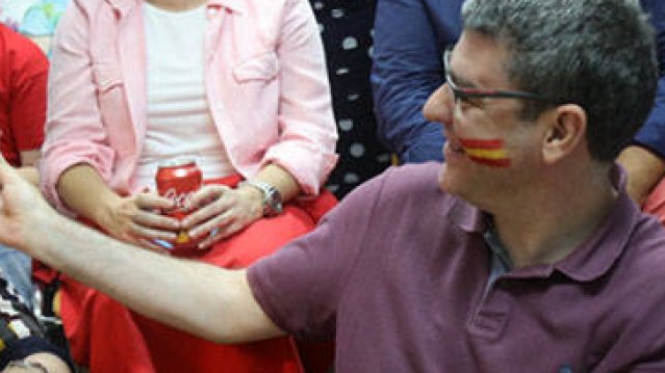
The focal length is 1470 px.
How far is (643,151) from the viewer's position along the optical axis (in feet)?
8.51

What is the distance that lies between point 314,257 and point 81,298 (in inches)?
30.3

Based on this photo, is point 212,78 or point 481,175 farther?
point 212,78

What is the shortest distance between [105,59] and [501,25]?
116cm

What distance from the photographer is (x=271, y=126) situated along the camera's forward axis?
2.82 metres

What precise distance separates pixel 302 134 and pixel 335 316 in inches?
33.0

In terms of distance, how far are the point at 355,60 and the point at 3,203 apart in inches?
49.8

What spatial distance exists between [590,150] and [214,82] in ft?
3.56

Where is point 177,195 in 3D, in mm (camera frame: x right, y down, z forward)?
(-274, 17, 2592)

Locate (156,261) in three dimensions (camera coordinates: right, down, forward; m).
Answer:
(-0.25, 0.11, 2.09)

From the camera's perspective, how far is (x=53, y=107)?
2.83m

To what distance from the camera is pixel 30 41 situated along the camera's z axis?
3.21 meters

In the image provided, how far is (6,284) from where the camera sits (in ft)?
8.04

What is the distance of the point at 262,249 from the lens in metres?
2.60

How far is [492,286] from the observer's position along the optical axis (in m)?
1.86

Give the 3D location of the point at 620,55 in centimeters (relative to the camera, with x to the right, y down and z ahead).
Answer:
(36, -16, 184)

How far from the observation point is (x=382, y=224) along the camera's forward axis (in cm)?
196

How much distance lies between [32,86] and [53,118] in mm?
309

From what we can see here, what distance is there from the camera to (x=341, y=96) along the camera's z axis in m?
3.15

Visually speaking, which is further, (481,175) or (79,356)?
(79,356)

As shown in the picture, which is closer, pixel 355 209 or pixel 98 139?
pixel 355 209
